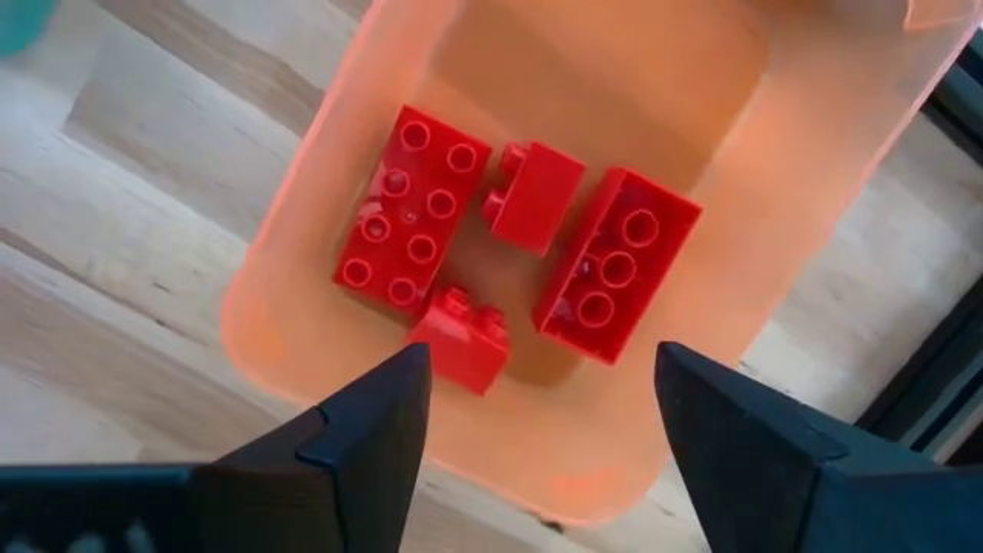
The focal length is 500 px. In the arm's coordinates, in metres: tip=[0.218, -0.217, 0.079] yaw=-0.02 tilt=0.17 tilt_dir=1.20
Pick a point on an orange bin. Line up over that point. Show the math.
Orange bin: at (616, 92)
Spot straight below the gripper: (516, 280)
Offset right in the picture ≈ 0.036 m
Offset up in the picture ≈ 0.070 m
Picture right, in the arm's axes = (cos(yaw), sin(yaw)) = (cos(-0.02), sin(-0.02)) = (1.000, -0.020)
Picture up, in the arm's axes = (-sin(yaw), cos(yaw)) = (0.020, 1.000)
Move = offset right * picture right + offset up * picture up = 0.036 * (1.000, -0.020) + 0.070 * (0.020, 1.000) = (0.037, 0.069) m
Goal = tip + move = (0.218, -0.217) + (0.037, 0.069) = (0.255, -0.148) m
Length of the move = sqrt(0.037^2 + 0.069^2) = 0.078 m
Lined up to begin with (within 0.02 m)? 0.078 >= 0.02, so no
